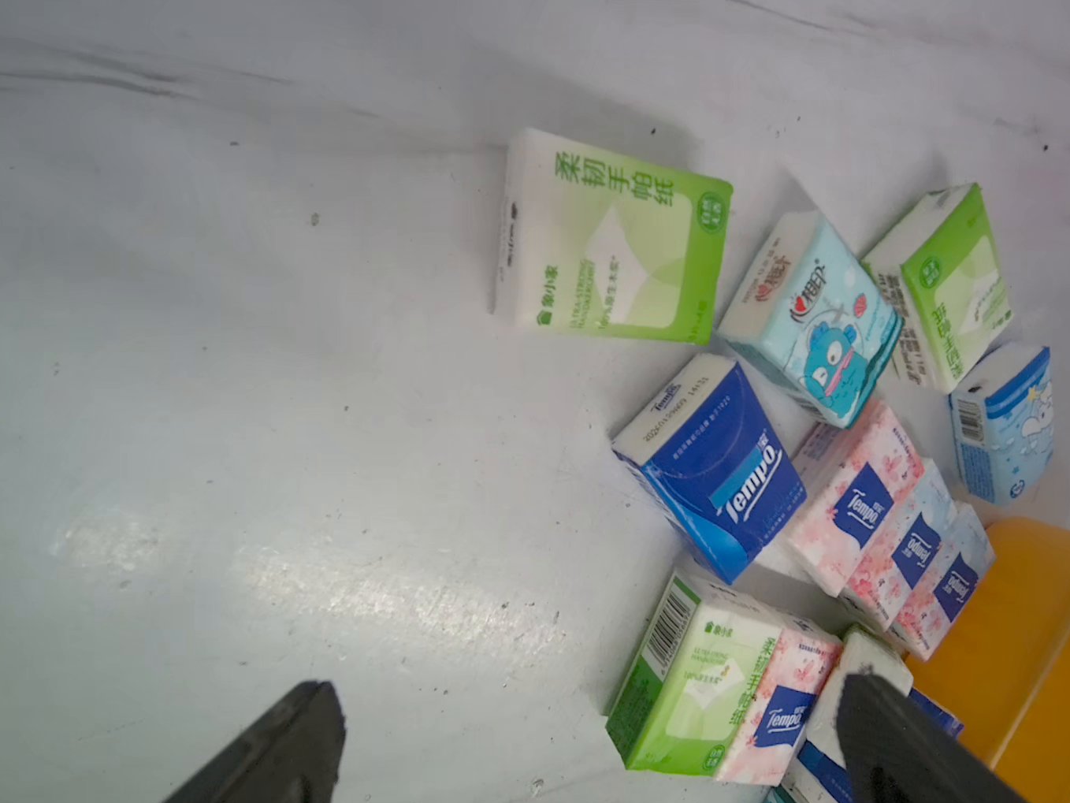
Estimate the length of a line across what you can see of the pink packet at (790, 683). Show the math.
Physical size ≈ 7.7 cm
Endpoints: (746, 783), (816, 626)
Size in pixels = √((816 − 746)² + (783 − 626)²) = 172 px
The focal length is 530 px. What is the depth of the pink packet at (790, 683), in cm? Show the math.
Distance = focal length × physical size / size in pixels = 530 × 7.7 / 172 = 23.7 cm
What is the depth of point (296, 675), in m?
0.175
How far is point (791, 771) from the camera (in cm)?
30.3
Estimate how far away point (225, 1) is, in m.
0.127
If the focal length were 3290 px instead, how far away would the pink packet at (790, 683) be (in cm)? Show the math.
Distance = focal length × physical size / size in pixels = 3290 × 7.7 / 172 = 147.3 cm
